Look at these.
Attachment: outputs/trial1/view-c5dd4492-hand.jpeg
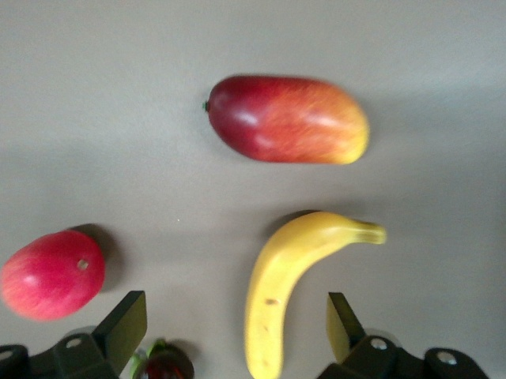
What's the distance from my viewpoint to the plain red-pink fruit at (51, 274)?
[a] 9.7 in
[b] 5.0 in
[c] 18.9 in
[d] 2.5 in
a
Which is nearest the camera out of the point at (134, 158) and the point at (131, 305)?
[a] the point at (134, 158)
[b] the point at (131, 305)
b
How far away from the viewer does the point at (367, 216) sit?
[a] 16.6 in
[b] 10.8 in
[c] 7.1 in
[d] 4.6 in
b
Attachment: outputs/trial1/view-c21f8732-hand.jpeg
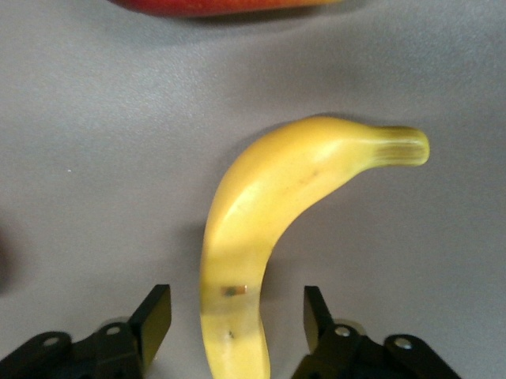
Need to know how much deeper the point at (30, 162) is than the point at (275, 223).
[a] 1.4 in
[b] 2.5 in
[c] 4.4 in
a
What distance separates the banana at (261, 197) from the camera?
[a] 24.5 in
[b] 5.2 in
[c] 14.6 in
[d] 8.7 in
b
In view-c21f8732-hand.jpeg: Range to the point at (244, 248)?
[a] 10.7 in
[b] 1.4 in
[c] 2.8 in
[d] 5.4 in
d
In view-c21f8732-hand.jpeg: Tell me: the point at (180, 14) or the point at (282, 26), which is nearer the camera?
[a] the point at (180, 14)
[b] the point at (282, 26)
a
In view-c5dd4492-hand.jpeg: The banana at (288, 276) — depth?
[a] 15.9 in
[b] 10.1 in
b
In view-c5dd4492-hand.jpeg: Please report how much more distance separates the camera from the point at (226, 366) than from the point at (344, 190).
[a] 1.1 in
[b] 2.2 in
b
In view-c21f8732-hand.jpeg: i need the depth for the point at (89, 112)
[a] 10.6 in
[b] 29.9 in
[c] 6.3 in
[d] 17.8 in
c
